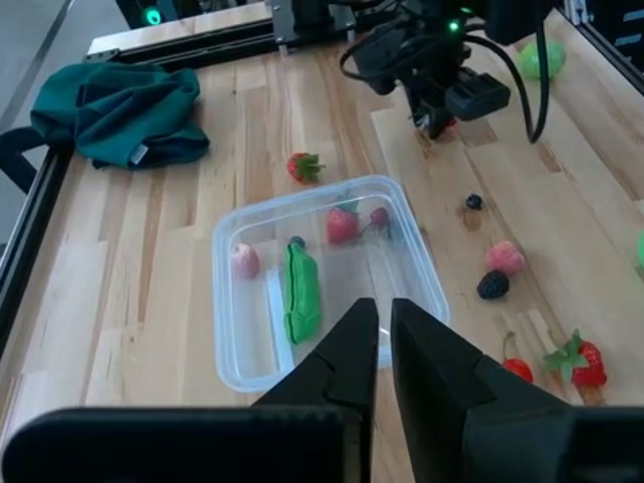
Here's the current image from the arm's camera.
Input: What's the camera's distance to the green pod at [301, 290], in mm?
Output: Somewhere near 396 millimetres.
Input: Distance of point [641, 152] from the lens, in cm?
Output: Somewhere near 44.8 centimetres.
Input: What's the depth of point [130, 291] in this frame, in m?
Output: Looks like 0.464 metres.
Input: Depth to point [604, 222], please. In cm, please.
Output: Estimated at 40.4 centimetres.
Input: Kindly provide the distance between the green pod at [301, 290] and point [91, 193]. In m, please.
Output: Looks like 0.348 metres.
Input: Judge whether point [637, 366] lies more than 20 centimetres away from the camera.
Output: yep
